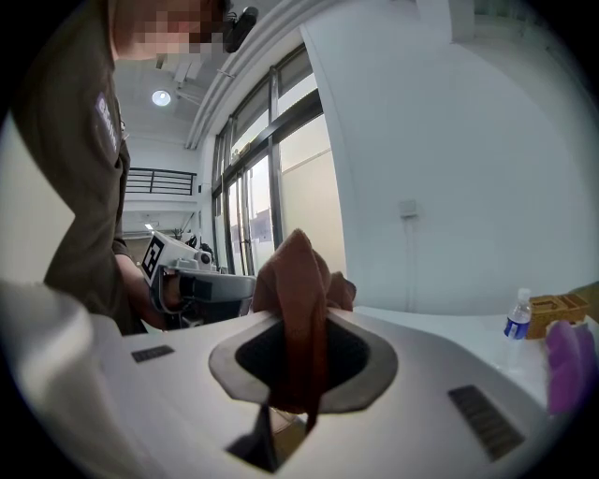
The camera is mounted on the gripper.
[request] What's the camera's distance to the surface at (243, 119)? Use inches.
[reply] ~99.2 in
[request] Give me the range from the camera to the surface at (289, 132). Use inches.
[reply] ~61.4 in
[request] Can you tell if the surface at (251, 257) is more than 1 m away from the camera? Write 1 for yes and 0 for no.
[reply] 1
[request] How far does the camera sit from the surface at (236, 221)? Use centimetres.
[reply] ~233.0 cm
